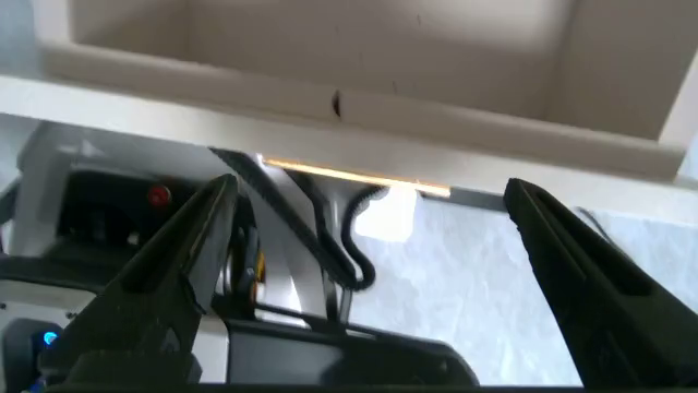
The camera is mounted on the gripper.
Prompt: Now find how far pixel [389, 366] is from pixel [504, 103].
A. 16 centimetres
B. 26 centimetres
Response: B

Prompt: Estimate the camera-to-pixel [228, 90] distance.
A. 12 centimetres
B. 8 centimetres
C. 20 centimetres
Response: C

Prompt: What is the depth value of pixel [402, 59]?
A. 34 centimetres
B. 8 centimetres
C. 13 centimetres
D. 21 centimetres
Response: A

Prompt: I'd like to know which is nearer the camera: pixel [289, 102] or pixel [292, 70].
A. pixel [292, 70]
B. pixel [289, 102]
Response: B

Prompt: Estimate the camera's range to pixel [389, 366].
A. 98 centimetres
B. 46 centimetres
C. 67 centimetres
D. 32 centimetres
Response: D

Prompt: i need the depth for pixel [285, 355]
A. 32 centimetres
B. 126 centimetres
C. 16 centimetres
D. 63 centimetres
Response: A

